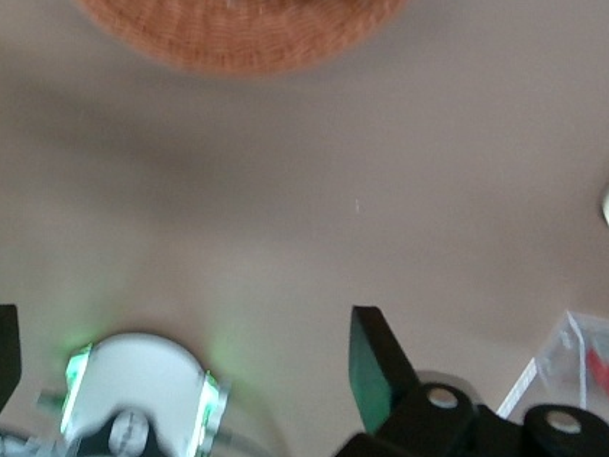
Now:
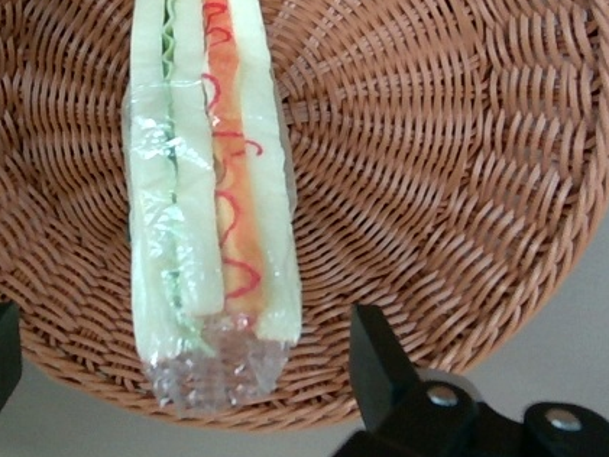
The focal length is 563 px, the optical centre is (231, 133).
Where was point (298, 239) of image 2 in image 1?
out of view
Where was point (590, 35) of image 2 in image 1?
out of view
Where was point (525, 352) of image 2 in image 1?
out of view
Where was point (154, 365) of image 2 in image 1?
out of view
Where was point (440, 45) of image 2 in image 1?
out of view
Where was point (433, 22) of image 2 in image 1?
out of view
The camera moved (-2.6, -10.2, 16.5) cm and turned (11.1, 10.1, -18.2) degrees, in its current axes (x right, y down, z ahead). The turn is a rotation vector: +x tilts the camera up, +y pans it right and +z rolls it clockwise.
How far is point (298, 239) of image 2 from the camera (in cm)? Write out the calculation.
Same point in image 1: out of view, so can't triangulate
Depth by eye ~ 27.9 cm
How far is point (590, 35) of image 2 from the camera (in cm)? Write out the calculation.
Same point in image 1: out of view, so can't triangulate
Depth by eye ~ 21.2 cm
